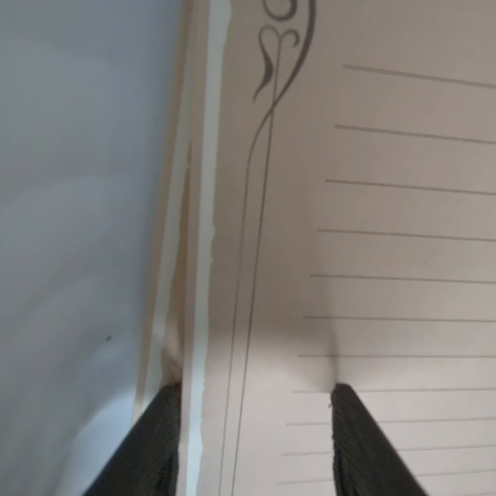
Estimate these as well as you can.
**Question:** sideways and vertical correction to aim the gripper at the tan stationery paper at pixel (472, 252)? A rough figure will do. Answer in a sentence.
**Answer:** Before approaching the tan stationery paper at pixel (472, 252), the arm must first move 0.06 m right and 0.04 m up.

